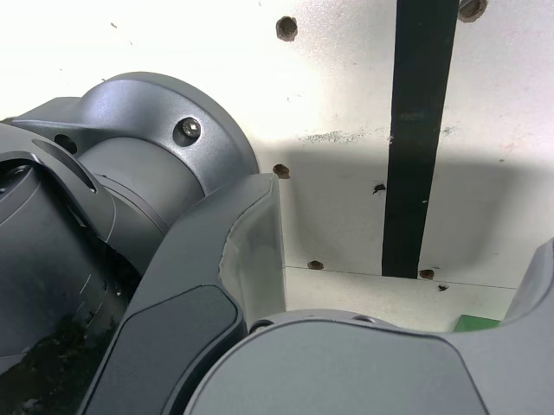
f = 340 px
* **distance camera to the spot at <223, 303>:** 3 inches
* **distance the spot at <158, 232> to the spot at <327, 15>:** 4 inches
* **the spot at <290, 162> range from camera:** 7 inches
